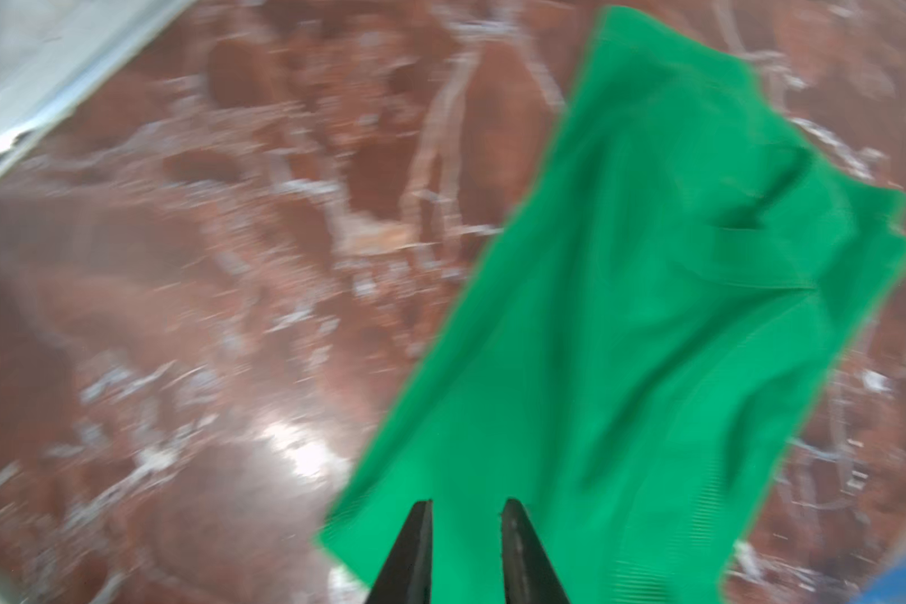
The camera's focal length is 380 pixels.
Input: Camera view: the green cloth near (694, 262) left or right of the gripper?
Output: right
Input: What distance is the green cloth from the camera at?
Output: 18.4 cm
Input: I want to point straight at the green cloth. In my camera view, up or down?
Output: up
